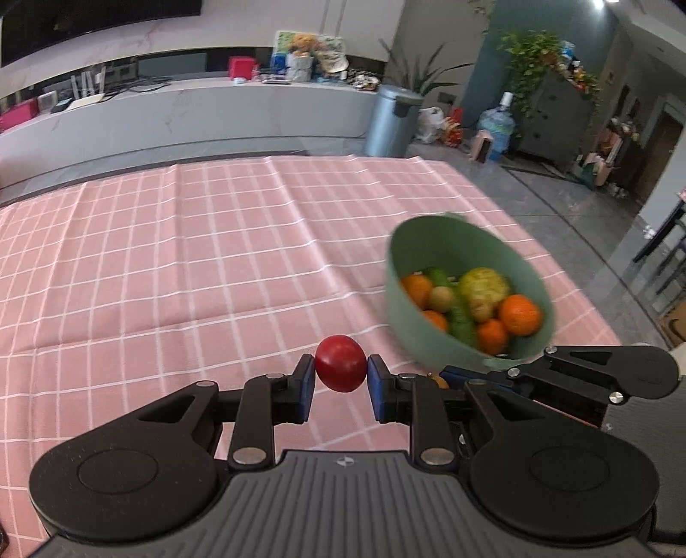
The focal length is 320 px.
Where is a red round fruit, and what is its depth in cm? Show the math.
Pixel: (341, 363)
Opposite edges: (341, 335), (341, 392)
Apparent span = 392 - 335 = 57 px
Actual span ~ 2.9 cm
Distance = focal length * actual span / apparent span = 320 * 2.9 / 57 = 16.3 cm
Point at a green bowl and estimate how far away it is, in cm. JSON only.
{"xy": [433, 241], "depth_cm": 37.3}
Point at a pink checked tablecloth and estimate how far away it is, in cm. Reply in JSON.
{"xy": [172, 266], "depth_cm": 32.9}
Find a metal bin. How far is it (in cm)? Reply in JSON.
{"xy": [395, 120], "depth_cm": 145.9}
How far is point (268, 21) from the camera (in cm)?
126.3
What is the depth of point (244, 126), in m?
1.479
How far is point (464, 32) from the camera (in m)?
1.651
